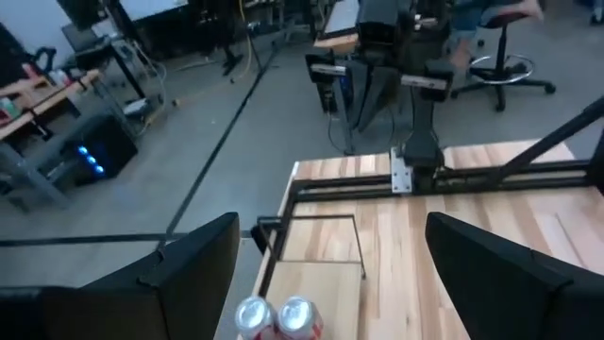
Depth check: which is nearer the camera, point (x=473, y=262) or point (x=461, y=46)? point (x=473, y=262)
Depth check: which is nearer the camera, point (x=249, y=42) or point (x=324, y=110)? point (x=324, y=110)
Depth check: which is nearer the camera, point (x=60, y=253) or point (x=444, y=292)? point (x=444, y=292)
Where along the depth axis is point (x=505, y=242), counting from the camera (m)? 0.08
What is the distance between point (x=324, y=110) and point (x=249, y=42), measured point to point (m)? 1.83
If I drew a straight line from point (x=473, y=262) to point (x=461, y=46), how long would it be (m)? 2.99
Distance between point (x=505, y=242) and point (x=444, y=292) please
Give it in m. 0.61
